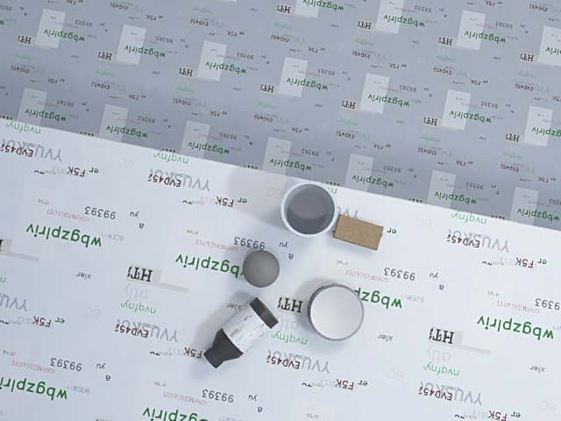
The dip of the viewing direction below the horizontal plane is 86 degrees.
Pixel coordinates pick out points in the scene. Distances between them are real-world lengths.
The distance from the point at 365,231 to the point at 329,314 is 13.8 cm.
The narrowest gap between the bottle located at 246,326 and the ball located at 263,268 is 1.5 cm.
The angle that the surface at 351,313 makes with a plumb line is 90 degrees.
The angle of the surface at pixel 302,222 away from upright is 90 degrees.
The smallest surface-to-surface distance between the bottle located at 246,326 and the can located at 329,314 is 4.5 cm.
